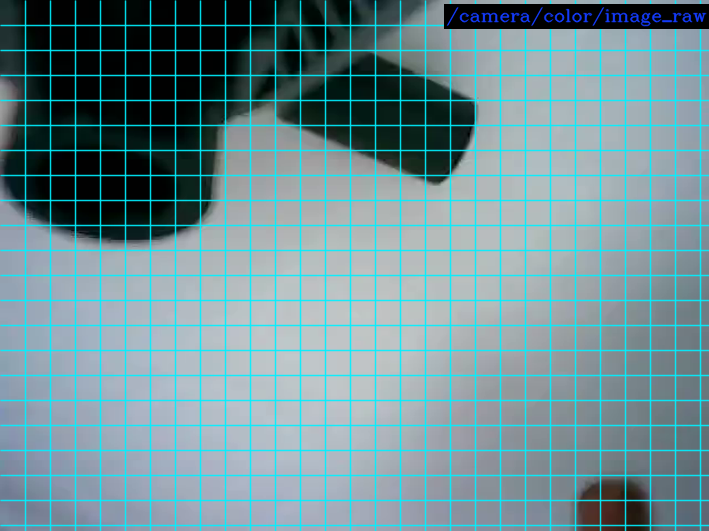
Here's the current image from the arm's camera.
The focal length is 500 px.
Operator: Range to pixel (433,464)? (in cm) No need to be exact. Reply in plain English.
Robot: 20 cm from the camera.
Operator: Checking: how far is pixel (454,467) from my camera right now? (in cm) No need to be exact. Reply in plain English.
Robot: About 20 cm from the camera.
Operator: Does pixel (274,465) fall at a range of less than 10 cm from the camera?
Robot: No
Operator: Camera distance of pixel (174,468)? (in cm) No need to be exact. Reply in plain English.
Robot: It's 20 cm away.
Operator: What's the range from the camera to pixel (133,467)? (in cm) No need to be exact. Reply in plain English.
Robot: I'd estimate 20 cm.
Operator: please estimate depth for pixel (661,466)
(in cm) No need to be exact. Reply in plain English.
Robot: 20 cm.
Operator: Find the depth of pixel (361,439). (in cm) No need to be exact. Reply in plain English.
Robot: 21 cm or so.
